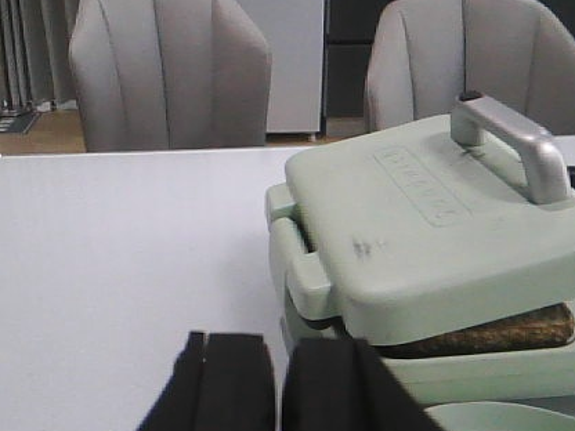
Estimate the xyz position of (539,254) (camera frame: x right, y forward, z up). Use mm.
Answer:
(137, 369, -21)

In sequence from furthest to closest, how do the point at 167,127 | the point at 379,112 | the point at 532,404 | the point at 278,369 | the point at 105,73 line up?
the point at 167,127 → the point at 105,73 → the point at 379,112 → the point at 278,369 → the point at 532,404

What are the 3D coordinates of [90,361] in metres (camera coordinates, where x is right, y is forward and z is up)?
(-0.137, 0.472, -0.101)

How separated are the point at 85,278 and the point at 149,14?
1257mm

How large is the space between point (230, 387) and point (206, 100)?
1.704 meters

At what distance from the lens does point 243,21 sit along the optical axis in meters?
1.703

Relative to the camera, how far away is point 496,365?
0.386 meters

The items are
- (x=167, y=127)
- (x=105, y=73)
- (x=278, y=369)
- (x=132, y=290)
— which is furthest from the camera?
(x=167, y=127)

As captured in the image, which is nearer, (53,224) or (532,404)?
(532,404)

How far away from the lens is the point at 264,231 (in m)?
0.681

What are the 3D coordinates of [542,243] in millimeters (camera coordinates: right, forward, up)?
(140, 374, -16)

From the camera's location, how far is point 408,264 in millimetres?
385

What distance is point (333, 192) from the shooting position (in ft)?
1.609

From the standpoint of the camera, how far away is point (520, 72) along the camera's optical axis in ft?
4.639

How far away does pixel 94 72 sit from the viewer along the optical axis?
1574 mm

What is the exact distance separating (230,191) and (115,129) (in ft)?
3.133

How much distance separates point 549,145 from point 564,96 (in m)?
1.058

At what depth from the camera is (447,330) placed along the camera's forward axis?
37.3cm

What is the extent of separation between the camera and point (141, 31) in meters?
1.687

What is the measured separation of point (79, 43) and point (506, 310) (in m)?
1.394

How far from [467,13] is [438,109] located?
0.211 m

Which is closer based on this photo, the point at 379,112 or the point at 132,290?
the point at 132,290

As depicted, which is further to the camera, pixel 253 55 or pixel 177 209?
pixel 253 55
